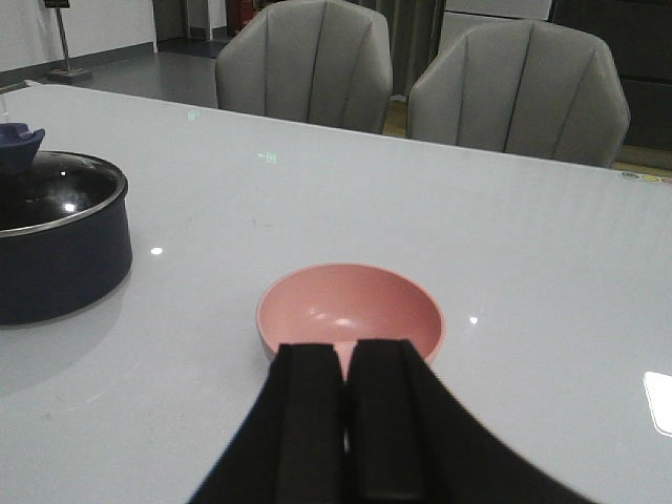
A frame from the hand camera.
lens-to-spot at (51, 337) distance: 0.4m.
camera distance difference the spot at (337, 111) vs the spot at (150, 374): 1.0m.
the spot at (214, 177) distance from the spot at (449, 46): 0.8m.
